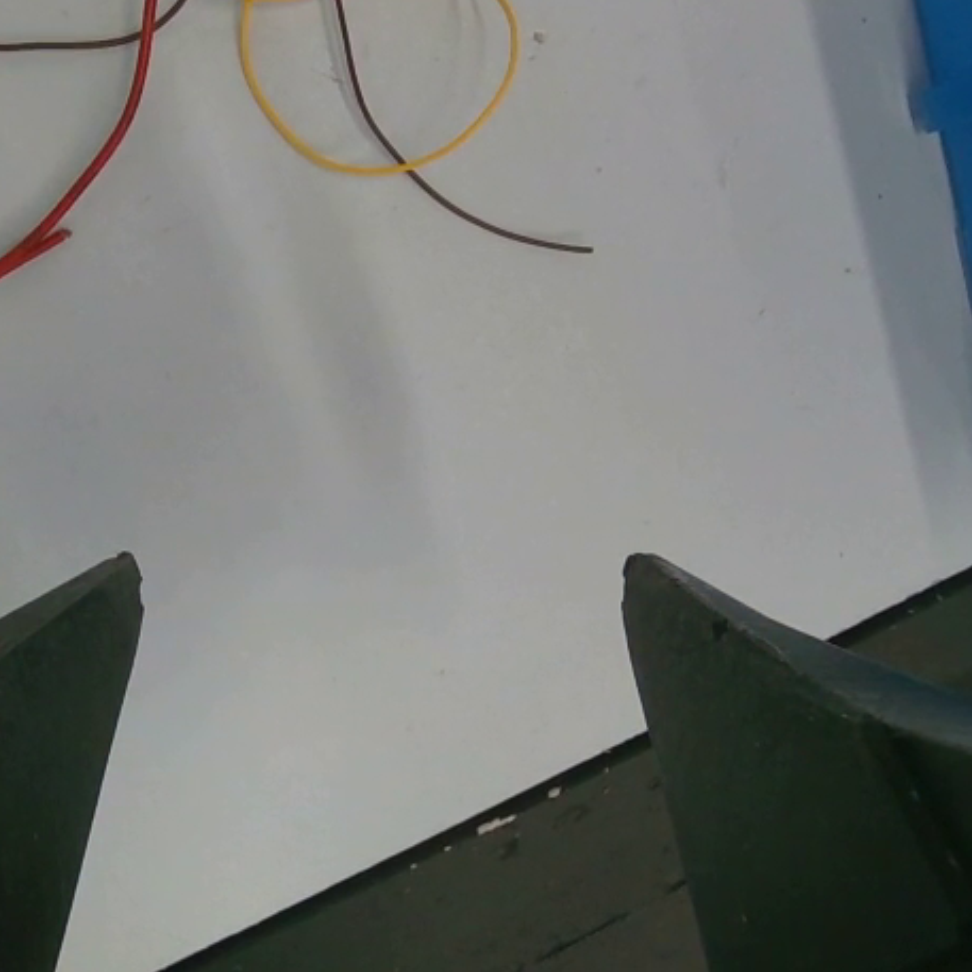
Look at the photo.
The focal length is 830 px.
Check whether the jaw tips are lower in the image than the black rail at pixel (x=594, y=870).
no
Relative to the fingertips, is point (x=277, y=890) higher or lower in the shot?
lower
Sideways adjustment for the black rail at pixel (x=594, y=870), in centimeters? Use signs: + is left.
-8
